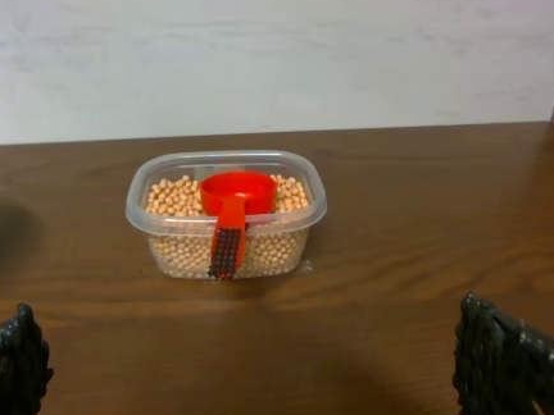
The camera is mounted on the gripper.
The spot at (x=373, y=255) appears at a camera distance of 383mm.
Of the spot at (x=380, y=279) and the spot at (x=284, y=402), the one farther from the camera is the spot at (x=380, y=279).
The spot at (x=323, y=178) has a depth from the camera of 503mm.
